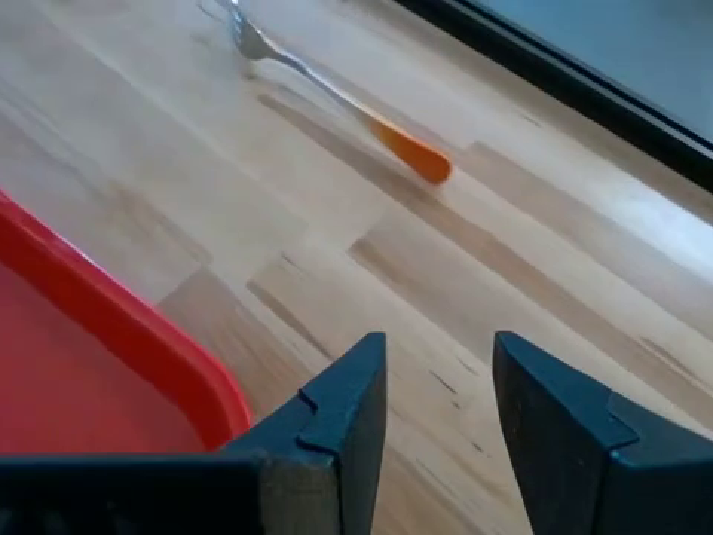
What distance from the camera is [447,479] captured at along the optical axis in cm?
19.6

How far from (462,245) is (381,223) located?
0.045 meters

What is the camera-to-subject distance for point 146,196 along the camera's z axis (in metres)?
0.261

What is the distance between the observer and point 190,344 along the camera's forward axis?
0.655 ft

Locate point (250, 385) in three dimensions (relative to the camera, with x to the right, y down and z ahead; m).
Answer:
(-0.045, 0.051, 0.213)

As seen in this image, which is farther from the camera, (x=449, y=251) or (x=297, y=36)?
(x=297, y=36)

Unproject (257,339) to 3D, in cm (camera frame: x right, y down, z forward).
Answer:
(-4.4, 3.3, 22.4)

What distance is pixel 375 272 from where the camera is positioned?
24.4 centimetres

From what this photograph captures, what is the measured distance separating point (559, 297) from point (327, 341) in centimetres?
11.9

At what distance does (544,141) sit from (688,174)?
92mm

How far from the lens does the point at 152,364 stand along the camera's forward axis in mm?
208

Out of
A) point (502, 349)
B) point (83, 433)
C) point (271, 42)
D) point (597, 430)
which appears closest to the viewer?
point (597, 430)

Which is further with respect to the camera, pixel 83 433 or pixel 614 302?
pixel 614 302

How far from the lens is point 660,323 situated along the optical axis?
234 millimetres

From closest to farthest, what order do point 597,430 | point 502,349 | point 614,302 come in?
point 597,430
point 502,349
point 614,302

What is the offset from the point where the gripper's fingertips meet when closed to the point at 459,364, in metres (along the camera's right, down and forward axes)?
(0.028, 0.026, 0.114)

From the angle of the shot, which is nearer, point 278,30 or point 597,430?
point 597,430

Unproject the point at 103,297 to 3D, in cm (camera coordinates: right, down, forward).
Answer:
(-10.5, 1.3, 21.2)

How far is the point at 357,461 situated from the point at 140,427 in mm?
165

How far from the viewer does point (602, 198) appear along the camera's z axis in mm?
274

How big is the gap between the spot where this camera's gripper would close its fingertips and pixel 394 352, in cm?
11.7

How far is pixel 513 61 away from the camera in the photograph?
322 mm

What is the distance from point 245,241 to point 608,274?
0.626 feet

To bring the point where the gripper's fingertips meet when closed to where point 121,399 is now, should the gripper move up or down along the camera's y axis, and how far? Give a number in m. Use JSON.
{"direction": "down", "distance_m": 0.035}

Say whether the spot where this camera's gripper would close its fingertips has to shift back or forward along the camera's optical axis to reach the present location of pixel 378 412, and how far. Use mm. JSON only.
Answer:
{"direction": "back", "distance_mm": 24}

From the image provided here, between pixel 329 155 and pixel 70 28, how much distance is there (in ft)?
0.634

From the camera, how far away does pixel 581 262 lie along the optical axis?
251 mm
